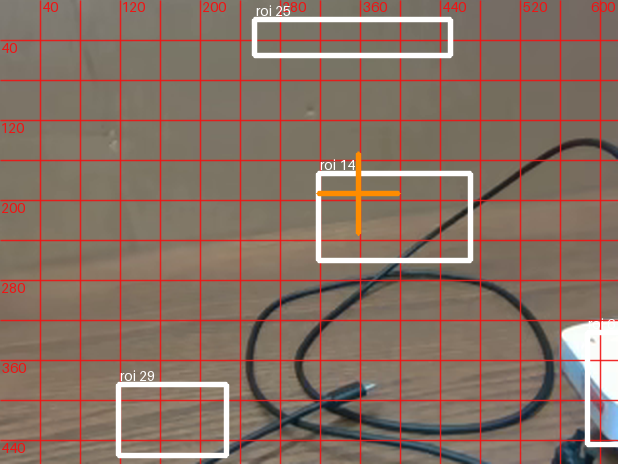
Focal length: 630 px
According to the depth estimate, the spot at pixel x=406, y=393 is 38.6 cm from the camera.
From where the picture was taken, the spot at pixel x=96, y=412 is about 40.1 cm away.
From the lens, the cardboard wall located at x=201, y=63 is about 57.0 cm away.
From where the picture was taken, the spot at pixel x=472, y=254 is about 53.5 cm away.
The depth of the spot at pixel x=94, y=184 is 61.1 cm.
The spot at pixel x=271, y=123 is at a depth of 59.4 cm.
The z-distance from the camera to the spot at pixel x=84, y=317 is 52.1 cm.
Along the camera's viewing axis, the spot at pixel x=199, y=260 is 59.2 cm out.
